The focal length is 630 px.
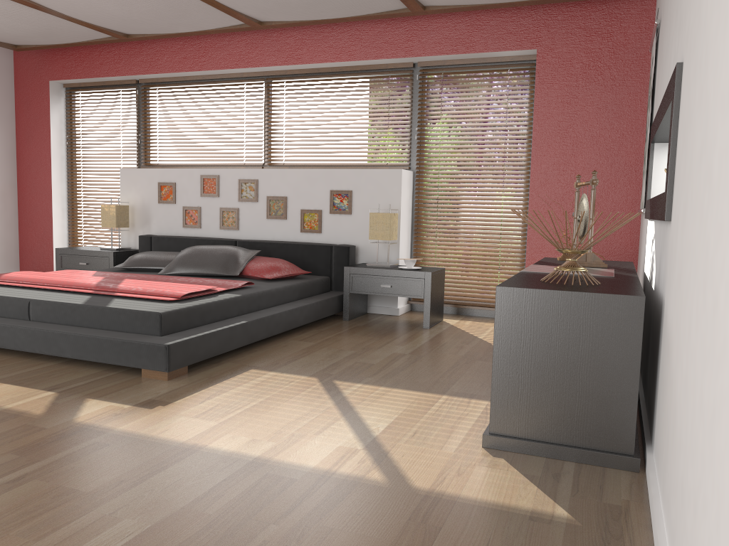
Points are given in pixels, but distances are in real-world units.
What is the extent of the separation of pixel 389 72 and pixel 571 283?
3479 mm

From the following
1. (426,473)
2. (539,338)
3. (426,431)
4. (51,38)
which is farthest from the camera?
(51,38)

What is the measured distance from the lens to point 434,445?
7.74 feet

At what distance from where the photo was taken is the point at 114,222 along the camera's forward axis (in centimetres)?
586

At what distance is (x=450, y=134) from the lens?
521cm

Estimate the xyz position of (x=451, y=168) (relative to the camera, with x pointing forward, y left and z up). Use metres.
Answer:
(5.23, -0.72, 0.86)

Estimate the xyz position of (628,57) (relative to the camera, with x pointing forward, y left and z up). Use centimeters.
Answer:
(452, -189, 154)

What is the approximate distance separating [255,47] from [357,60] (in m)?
1.00

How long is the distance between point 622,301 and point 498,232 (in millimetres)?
3033

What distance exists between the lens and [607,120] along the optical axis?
4602 millimetres

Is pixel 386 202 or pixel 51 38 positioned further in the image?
pixel 51 38

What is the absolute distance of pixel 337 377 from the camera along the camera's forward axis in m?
3.27

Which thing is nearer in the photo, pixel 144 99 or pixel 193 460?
pixel 193 460

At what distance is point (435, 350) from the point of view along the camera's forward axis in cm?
395

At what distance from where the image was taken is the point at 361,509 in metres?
1.84

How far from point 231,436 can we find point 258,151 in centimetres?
402

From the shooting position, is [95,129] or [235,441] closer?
[235,441]

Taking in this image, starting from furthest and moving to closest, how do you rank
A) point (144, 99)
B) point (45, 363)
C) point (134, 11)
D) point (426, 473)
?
point (144, 99) → point (134, 11) → point (45, 363) → point (426, 473)

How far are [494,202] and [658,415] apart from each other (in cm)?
326

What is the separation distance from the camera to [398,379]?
325 cm

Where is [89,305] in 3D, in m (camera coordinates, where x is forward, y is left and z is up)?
(3.44, 1.50, -0.18)

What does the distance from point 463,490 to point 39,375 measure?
7.43ft

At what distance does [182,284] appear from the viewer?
4.01m
